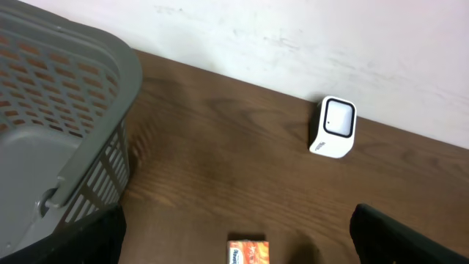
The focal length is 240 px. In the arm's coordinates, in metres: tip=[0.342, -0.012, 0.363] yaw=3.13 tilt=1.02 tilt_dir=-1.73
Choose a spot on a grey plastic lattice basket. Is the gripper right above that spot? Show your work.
Grey plastic lattice basket: at (66, 103)
Where the gripper would land: (183, 261)
Offset right in the image: about -0.208 m
Offset up in the image: about 0.204 m
Image right, in the arm's axes = (cos(yaw), sin(yaw)) = (cos(3.13), sin(3.13)) = (-1.000, 0.012)
Image up, in the arm's axes = (-sin(yaw), cos(yaw)) = (-0.012, -1.000)
Move = offset right * image right + offset up * image up = -0.208 * (-1.000, 0.012) + 0.204 * (-0.012, -1.000) = (0.206, -0.206) m
Goal = tip + move = (0.342, -0.012) + (0.206, -0.206) = (0.548, -0.218) m
Length of the move = sqrt(0.206^2 + (-0.206)^2) = 0.291 m
Lined up (within 0.02 m)? 0.291 >= 0.02, so no
